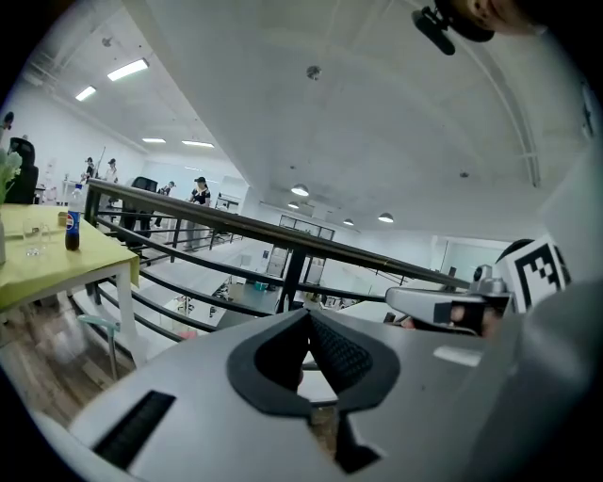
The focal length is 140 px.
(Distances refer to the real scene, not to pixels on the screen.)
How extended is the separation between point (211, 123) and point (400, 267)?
9.001ft

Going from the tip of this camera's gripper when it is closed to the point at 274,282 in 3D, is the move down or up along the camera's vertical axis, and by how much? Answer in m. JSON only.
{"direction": "down", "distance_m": 0.138}

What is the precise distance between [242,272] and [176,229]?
1.872m

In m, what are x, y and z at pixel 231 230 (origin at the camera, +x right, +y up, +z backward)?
(-0.301, 0.040, -0.550)

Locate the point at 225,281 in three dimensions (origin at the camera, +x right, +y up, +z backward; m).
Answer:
(-2.702, -1.454, -4.429)

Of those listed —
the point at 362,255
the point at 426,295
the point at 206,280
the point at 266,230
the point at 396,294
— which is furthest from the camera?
the point at 206,280

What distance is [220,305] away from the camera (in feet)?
1.888

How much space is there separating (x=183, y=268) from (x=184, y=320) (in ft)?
5.683

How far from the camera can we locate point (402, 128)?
199.2 cm

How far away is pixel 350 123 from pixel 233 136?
225.5 centimetres

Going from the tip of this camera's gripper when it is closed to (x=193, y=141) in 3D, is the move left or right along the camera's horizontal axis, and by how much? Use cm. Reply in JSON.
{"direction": "left", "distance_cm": 358.6}

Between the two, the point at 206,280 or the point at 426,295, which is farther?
the point at 206,280

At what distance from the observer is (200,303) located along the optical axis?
3.270 meters

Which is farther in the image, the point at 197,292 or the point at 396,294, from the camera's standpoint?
the point at 197,292

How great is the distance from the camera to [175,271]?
1598 mm

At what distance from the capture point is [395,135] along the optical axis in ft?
7.253

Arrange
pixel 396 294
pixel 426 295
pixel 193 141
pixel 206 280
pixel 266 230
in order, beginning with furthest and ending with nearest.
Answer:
1. pixel 193 141
2. pixel 206 280
3. pixel 266 230
4. pixel 396 294
5. pixel 426 295

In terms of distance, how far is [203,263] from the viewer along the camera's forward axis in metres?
0.547

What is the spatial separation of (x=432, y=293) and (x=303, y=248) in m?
0.511

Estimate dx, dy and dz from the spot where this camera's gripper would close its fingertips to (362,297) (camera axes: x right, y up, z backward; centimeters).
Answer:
(30.2, -25.3, -58.8)

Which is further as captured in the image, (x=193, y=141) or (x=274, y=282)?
(x=193, y=141)

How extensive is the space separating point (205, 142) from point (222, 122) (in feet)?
9.664

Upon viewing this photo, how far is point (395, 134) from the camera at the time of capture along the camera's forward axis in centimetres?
219.4

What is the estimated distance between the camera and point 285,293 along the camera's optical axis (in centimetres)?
61.1

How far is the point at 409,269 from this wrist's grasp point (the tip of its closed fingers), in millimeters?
854

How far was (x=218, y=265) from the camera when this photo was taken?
0.561 metres

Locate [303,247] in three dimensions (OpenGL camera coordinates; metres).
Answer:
(-0.001, -0.031, -0.598)
